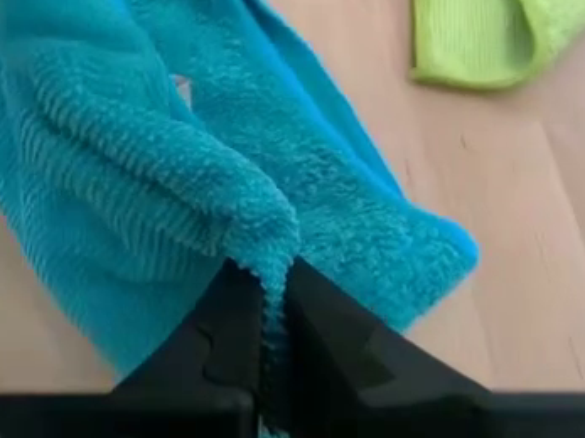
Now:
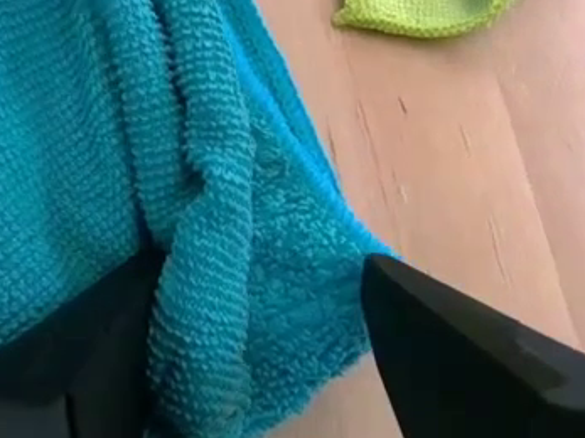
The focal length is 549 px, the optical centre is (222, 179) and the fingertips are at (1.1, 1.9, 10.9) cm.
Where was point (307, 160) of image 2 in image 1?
[376, 179]
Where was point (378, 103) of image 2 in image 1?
[444, 139]
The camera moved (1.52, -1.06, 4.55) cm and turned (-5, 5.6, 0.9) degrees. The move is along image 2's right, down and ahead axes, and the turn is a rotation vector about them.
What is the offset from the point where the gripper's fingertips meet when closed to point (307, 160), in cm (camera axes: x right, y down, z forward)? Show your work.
Same point in image 1: (376, 179)
Lens distortion: small
With the camera's turn undone = (376, 179) rotated by (5, -5.6, -0.9) degrees = (320, 130)
Disparity in y = 130 - 160 = -30 px
Pixels from centre = 130 - 179 = -49 px
Depth = (focal length * move down - pixels from centre * move ahead) / disparity = (549 * (-1.06) - (-49) * 4.55) / (-30) = (-581.94 - (-222.95)) / (-30) = -358.99 / (-30) = 12.0 cm
Right of the camera = (x - centre x) * depth / focal length = (307 - 222) * 12.0 / 549 = 1.9 cm
Down from the camera = (y - centre y) * depth / focal length = (160 - 179) * 12.0 / 549 = -0.4 cm
From the fingertips = (right, down, depth) - fingertips = (1.9, -0.4, 12.0) - (1.1, 1.9, 10.9) = (0.8, -2.3, 1.1) cm
If I closed now, would that point be between the fingertips? no
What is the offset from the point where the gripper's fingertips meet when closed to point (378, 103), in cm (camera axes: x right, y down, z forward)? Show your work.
Same point in image 1: (444, 139)
Lens distortion: small
With the camera's turn undone = (444, 139) rotated by (5, -5.6, -0.9) degrees = (385, 90)
Disparity in y = 90 - 103 = -13 px
Pixels from centre = 90 - 179 = -89 px
Depth = (focal length * move down - pixels from centre * move ahead) / disparity = (549 * (-1.06) - (-89) * 4.55) / (-13) = (-581.94 - (-404.95)) / (-13) = -176.99 / (-13) = 13.6 cm
Right of the camera = (x - centre x) * depth / focal length = (378 - 222) * 13.6 / 549 = 3.9 cm
Down from the camera = (y - centre y) * depth / focal length = (103 - 179) * 13.6 / 549 = -1.9 cm
From the fingertips = (right, down, depth) - fingertips = (3.9, -1.9, 13.6) - (1.1, 1.9, 10.9) = (2.8, -3.8, 2.7) cm
If I closed now, would that point be between the fingertips? no
